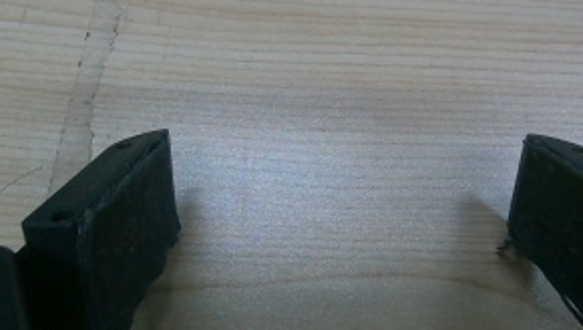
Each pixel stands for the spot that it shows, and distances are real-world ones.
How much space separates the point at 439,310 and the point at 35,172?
0.344 ft

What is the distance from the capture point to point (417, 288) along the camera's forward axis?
0.099m

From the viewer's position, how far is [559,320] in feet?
0.312

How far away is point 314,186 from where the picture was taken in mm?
110

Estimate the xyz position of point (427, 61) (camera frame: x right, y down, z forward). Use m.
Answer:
(0.039, -0.030, 0.124)

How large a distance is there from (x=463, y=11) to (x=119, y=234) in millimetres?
116

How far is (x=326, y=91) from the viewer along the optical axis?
0.121 m

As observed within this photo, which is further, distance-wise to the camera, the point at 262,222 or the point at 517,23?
the point at 517,23

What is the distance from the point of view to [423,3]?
133 millimetres

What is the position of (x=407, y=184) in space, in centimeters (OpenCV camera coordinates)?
(2.9, 0.5, 10.9)

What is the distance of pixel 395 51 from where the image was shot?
126 mm

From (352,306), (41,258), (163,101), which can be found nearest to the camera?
(41,258)

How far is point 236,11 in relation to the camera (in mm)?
134

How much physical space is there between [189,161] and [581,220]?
8.6cm

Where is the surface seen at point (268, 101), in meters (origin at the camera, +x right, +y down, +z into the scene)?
(-0.006, -0.018, 0.120)

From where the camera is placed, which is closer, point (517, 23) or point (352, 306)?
point (352, 306)

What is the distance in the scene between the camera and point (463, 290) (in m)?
0.098

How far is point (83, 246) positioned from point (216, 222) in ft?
0.150

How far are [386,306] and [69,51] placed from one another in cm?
11.3

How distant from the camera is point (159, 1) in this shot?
13.6 cm

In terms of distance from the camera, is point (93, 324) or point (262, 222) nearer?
point (93, 324)

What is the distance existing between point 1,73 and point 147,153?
0.252 feet

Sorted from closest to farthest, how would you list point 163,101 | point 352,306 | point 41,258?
point 41,258
point 352,306
point 163,101
